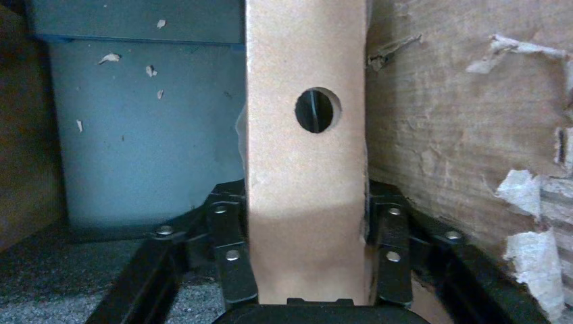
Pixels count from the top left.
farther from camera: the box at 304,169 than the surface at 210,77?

no

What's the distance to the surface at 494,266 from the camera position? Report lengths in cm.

8.8 centimetres

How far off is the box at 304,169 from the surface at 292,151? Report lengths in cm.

0.9 centimetres

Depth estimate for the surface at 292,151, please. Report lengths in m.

0.118 metres

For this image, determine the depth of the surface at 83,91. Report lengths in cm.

24.9 centimetres

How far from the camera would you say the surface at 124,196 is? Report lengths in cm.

27.2 centimetres

